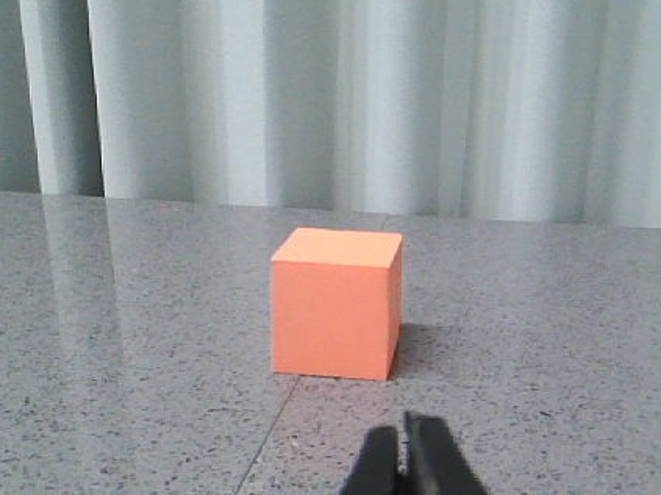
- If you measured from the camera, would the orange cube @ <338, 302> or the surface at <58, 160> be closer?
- The orange cube @ <338, 302>
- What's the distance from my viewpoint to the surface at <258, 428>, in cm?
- 34.8 cm
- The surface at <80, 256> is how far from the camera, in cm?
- 59.8 cm
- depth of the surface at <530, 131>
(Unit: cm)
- 67.7 cm
